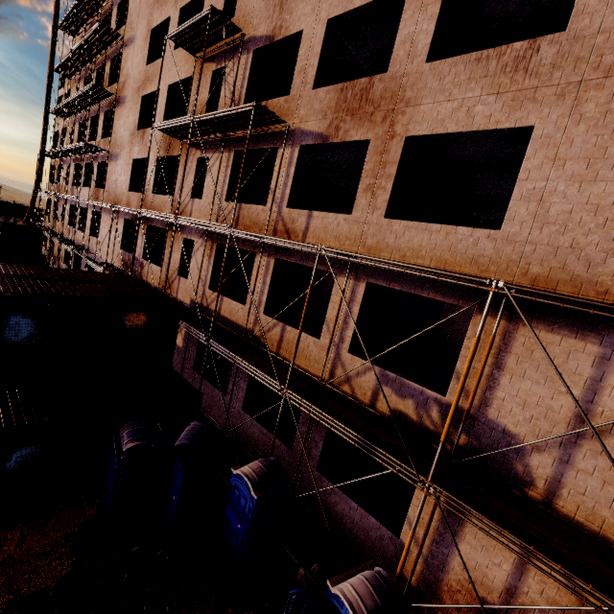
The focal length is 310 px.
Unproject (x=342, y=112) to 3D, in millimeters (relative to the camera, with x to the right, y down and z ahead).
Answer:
(1128, -6091, 9625)

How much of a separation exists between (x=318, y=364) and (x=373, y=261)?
12.1 ft

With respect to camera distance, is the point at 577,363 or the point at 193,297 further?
the point at 193,297

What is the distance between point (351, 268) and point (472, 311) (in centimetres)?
1207

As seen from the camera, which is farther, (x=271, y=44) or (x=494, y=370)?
(x=271, y=44)

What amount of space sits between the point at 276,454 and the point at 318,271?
1217 centimetres

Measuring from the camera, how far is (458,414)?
23.5ft

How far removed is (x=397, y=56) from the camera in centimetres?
849

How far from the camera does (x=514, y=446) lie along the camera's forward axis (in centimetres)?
629

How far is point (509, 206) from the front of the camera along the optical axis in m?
6.65

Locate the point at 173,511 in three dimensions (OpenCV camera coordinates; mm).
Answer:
(-3545, 5426, 8133)

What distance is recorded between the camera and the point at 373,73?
13.1 m

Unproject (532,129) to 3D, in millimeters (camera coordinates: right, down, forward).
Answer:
(4853, -3802, 6594)

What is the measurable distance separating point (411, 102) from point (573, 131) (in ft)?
12.6

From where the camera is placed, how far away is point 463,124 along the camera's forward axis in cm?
732

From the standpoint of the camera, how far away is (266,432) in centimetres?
1134

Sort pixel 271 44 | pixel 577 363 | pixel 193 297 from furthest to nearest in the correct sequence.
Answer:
1. pixel 193 297
2. pixel 271 44
3. pixel 577 363

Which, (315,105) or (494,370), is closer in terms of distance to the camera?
(494,370)

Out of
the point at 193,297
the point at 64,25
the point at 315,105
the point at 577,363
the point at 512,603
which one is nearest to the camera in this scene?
the point at 577,363

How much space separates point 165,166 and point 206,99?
974 cm

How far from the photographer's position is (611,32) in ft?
18.7

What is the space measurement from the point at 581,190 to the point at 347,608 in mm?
8763

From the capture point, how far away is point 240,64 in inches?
522
